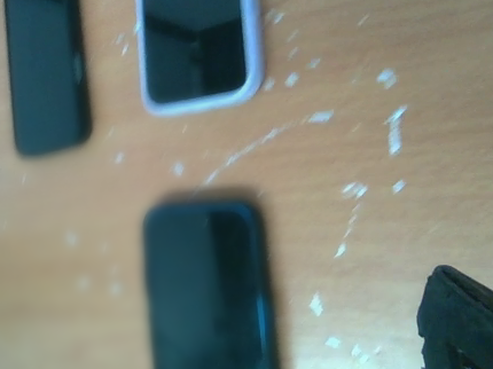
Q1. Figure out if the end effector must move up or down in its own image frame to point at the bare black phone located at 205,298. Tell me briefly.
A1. Down, in the image.

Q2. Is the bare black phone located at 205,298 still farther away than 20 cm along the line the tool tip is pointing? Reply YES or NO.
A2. NO

